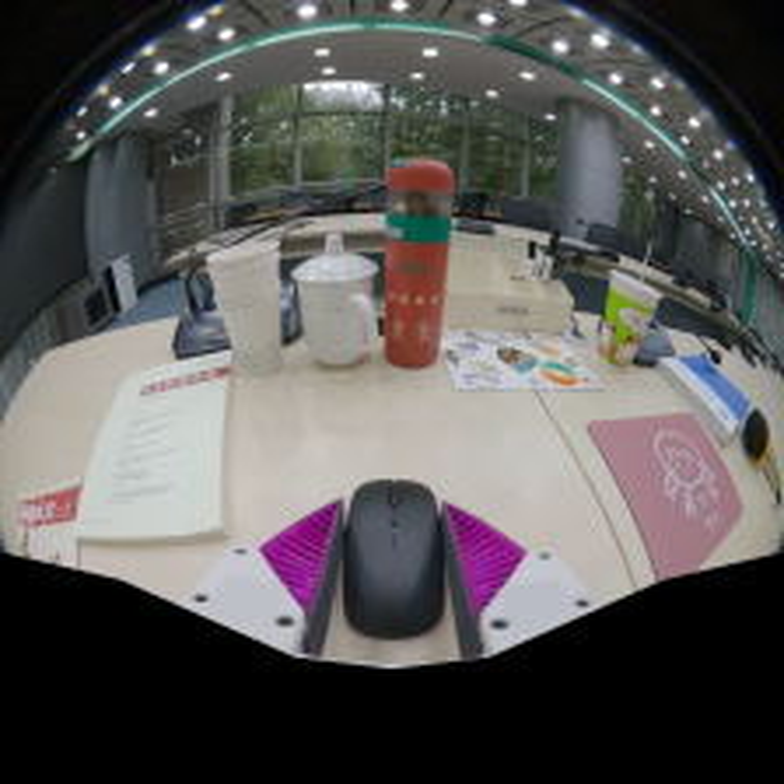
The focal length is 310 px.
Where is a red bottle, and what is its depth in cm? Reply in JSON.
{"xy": [421, 190], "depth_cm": 23.2}
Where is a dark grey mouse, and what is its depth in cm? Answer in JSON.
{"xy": [393, 551], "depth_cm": 13.2}
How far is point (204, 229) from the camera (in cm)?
369.9
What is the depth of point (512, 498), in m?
0.209
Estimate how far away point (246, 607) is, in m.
0.064
